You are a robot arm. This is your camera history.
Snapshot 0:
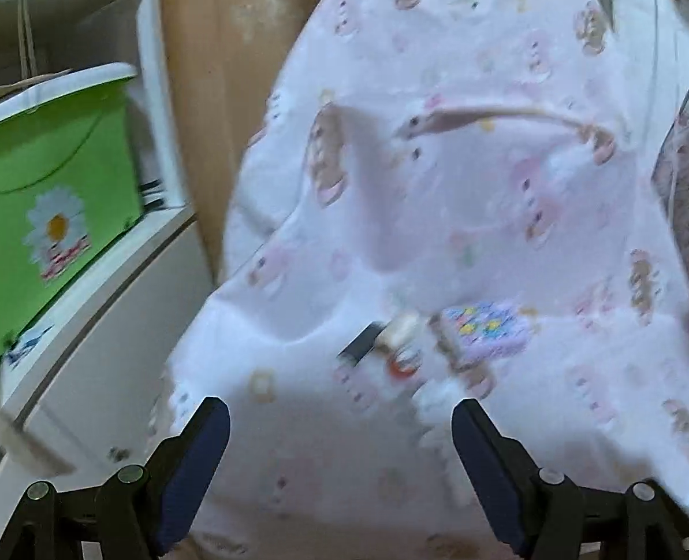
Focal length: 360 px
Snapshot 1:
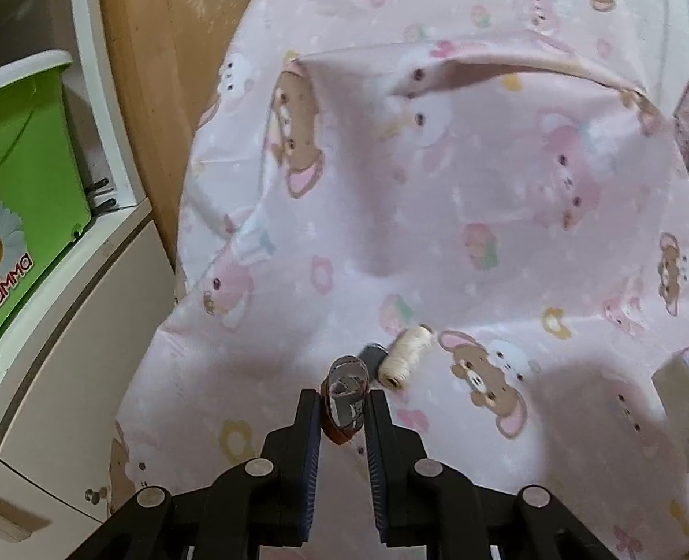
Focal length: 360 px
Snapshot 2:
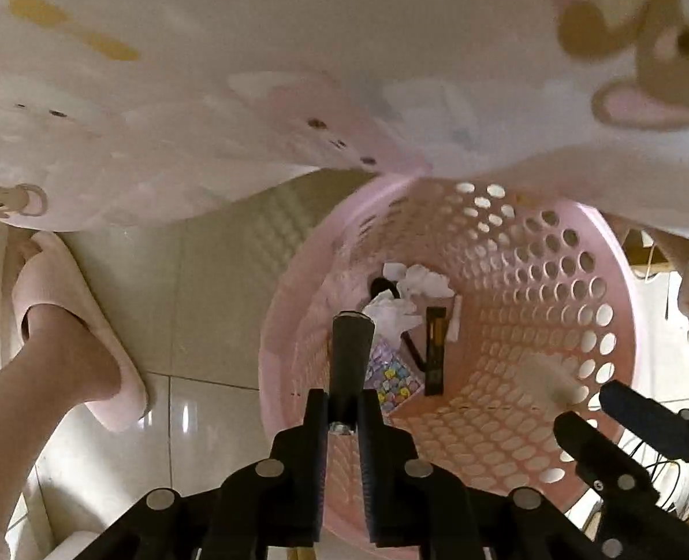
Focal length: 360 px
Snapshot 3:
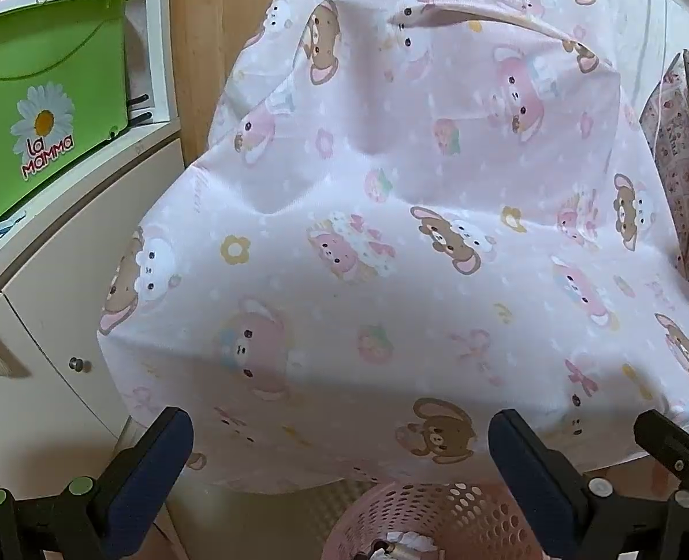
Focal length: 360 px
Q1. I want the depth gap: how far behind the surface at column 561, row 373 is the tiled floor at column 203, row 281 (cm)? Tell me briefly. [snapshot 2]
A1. Looks like 11.8 centimeters.

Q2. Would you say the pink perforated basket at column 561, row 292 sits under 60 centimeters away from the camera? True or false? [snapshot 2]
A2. True

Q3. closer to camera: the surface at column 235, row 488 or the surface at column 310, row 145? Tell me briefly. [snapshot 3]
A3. The surface at column 310, row 145 is nearer.

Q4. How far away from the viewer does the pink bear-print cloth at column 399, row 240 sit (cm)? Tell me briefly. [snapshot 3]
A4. Estimated at 29.1 centimeters.

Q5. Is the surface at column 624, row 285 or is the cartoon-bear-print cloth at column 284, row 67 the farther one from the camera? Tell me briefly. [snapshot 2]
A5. Farther: the surface at column 624, row 285

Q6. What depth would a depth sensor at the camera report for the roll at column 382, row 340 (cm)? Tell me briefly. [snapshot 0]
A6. That's 29.8 centimeters.

